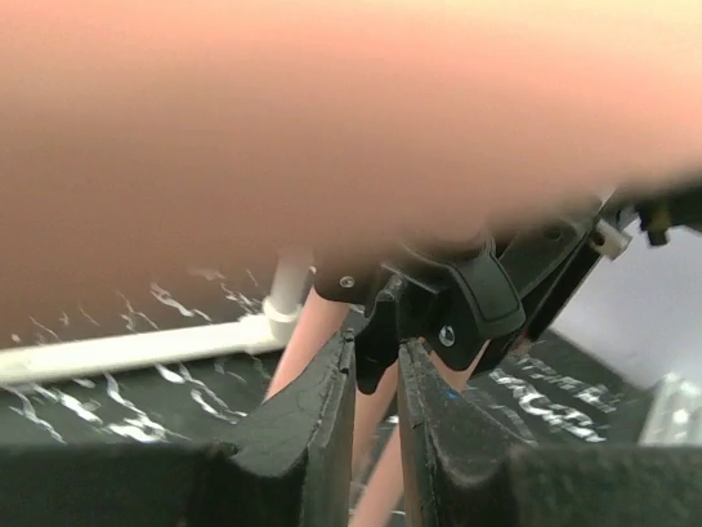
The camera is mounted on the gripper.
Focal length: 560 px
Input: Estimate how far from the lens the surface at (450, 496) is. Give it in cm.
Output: It's roughly 4.2 cm from the lens.
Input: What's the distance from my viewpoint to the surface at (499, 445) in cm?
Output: Its depth is about 7.6 cm.
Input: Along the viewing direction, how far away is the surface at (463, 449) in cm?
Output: Its depth is about 7.5 cm.
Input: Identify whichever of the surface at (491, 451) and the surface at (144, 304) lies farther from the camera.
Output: Looks like the surface at (144, 304).
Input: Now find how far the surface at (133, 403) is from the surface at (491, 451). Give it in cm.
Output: Somewhere around 42.9 cm.
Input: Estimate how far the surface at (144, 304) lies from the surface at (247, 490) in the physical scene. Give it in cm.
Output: 51.5 cm or so.
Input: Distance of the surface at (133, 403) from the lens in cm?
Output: Depth: 44.9 cm.
